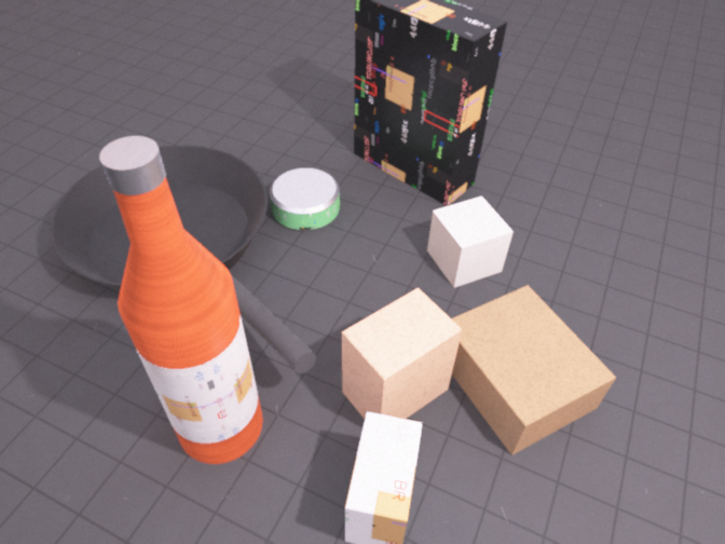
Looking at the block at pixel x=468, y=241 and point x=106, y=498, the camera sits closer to point x=106, y=498.
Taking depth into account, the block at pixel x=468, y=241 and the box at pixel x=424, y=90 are 18.5cm apart.
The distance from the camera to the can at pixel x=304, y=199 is 69.0cm.
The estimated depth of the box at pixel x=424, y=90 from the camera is 65.7cm.
